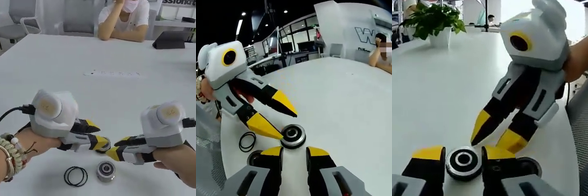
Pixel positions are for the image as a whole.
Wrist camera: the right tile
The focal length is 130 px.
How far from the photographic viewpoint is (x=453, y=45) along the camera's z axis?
757mm

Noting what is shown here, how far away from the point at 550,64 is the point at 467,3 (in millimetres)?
6033

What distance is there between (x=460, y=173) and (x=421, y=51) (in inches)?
28.46

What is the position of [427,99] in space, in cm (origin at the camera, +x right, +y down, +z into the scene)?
(-13.4, 0.5, 25.8)

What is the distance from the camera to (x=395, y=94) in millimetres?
259

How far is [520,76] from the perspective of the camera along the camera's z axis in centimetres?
17.4

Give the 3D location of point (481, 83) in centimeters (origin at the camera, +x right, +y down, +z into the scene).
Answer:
(-2.3, -3.7, 33.5)

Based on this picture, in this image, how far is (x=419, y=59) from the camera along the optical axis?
498 millimetres

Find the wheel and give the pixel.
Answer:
(463, 163)

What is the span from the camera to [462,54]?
574 mm

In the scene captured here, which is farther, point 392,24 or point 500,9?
point 500,9

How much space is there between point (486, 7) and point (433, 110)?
7.046 feet

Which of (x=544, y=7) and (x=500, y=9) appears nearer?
(x=544, y=7)

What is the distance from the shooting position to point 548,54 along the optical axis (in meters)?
0.12

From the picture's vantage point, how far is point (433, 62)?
465mm

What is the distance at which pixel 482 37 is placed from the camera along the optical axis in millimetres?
1139

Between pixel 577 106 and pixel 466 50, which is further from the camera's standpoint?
pixel 466 50

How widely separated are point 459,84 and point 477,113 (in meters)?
0.12
